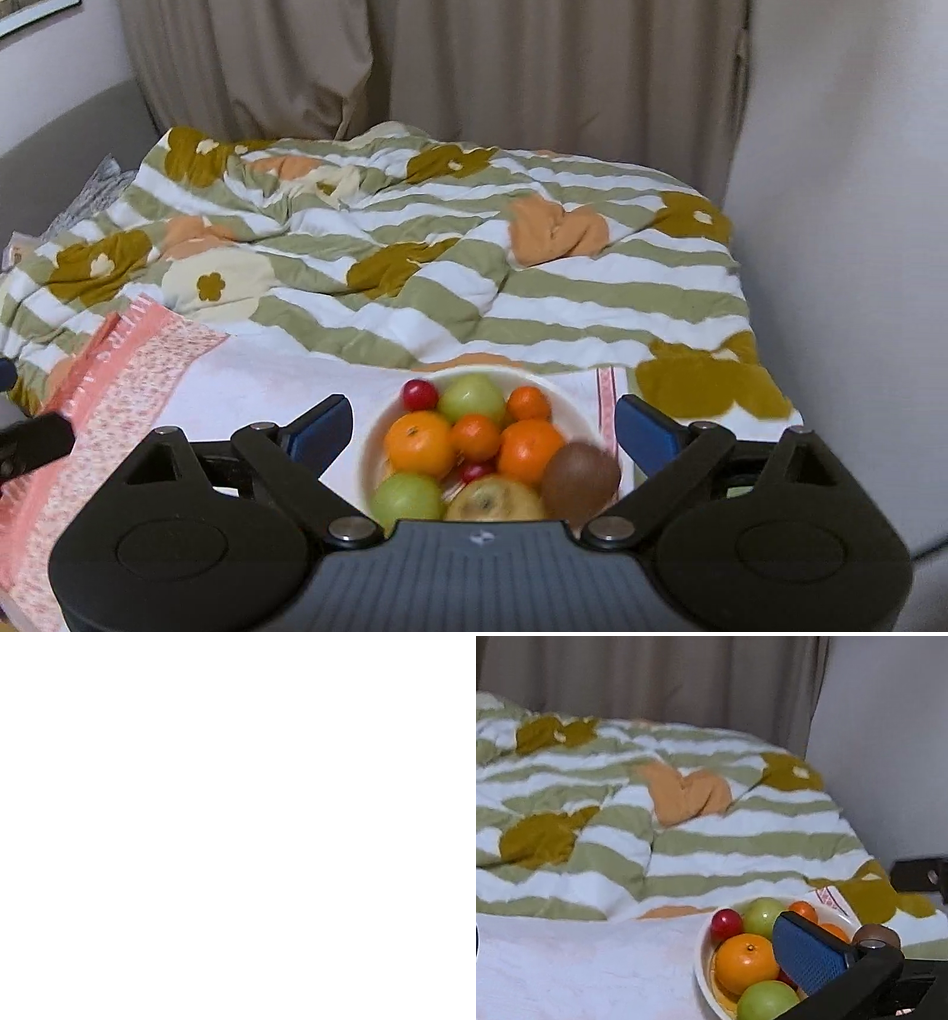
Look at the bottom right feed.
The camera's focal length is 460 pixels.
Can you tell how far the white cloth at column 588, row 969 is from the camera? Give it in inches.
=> 15.8 inches
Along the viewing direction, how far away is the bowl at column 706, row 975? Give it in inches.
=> 15.7 inches
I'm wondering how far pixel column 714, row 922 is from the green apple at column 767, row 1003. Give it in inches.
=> 4.1 inches
